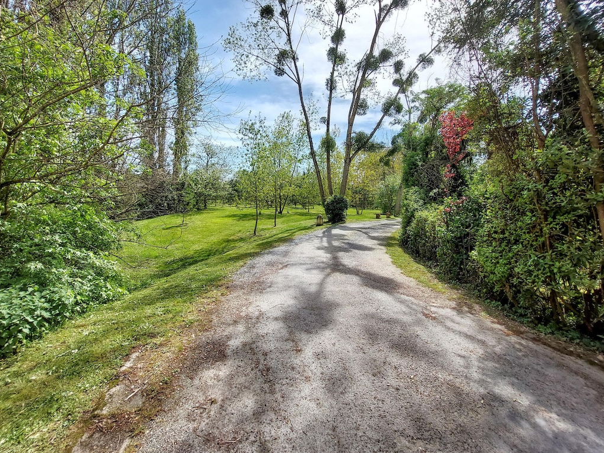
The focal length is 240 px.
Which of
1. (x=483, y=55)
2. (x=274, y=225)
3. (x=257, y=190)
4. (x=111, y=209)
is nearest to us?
(x=483, y=55)

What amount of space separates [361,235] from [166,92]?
34.4ft

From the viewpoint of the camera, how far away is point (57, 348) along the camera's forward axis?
9.28 ft

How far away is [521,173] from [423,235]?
4.44 m

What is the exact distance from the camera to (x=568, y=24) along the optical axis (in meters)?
3.32

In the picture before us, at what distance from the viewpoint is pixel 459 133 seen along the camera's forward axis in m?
10.0

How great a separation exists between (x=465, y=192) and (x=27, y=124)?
25.8 ft

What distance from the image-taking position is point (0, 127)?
106 inches

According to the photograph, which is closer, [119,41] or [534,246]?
[534,246]

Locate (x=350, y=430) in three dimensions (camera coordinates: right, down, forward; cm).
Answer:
(39, 171, 203)

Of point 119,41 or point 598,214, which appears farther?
point 119,41

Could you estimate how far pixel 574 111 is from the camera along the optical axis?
3581mm

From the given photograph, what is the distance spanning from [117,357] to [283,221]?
20002mm

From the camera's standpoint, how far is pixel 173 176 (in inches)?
285

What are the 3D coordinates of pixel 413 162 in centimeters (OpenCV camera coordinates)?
(609, -354, 1374)

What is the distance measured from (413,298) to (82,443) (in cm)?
503

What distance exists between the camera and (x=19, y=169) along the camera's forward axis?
135 inches

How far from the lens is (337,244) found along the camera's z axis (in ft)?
32.2

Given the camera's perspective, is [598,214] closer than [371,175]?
Yes

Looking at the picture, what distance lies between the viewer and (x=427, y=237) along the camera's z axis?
790 centimetres

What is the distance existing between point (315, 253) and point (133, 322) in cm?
577

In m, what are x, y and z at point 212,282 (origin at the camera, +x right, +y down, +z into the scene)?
(-2.12, 1.33, 5.48)

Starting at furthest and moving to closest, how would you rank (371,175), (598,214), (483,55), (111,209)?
(371,175), (111,209), (483,55), (598,214)
